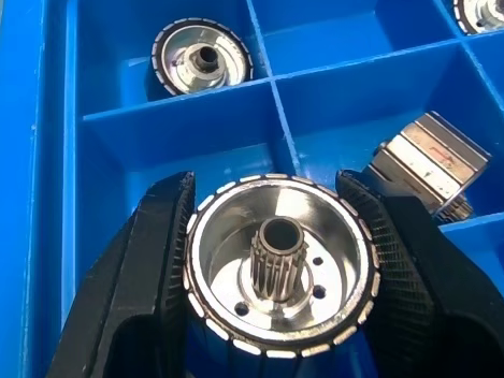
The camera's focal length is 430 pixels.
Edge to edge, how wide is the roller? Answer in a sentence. The roller is approximately 1.4 inches in width.
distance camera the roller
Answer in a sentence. The roller appears at a camera distance of 2.9 inches.
